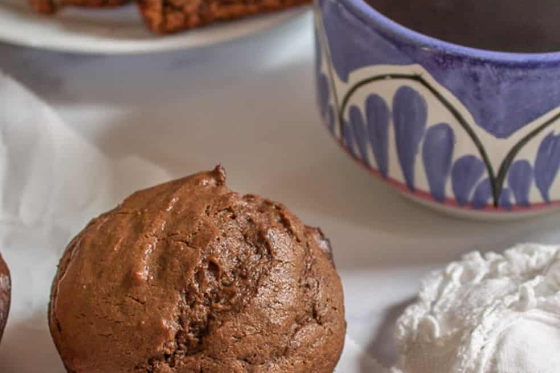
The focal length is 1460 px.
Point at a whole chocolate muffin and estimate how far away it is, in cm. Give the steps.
Pixel: (198, 322)
Endpoints: (53, 285), (338, 355)
Size in the image = √((338 − 53)² + (355 − 285)²) = 293 px
True size ≈ 7.2 cm
Distance = focal length × true size / size in the image = 1460 × 7.2 / 293 = 35.9 cm
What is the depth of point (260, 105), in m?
0.470
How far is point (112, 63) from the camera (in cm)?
48.4
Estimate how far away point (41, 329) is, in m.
0.407
